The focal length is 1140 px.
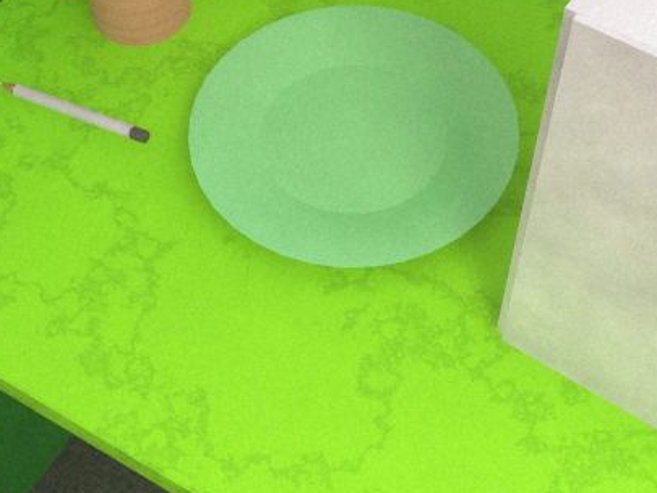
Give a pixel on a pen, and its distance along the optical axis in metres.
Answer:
[78, 112], 0.781 metres

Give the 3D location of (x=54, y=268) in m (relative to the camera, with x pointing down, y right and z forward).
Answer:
(0.014, -0.175, 0.725)

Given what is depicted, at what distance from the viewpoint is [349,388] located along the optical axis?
0.677 m

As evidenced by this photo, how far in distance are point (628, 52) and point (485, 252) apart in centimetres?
28.7

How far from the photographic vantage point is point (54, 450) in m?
1.380

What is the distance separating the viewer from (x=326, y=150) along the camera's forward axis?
0.765m

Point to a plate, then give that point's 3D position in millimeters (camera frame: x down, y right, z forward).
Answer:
(354, 137), at (-74, 18, 770)

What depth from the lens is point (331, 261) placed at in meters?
0.706

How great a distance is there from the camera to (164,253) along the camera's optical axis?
729mm

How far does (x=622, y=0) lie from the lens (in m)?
0.459

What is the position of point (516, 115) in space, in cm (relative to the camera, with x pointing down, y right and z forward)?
(-8.8, 12.7, 76.3)

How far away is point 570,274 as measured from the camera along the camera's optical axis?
0.594 metres

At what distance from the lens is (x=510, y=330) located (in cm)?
67.7
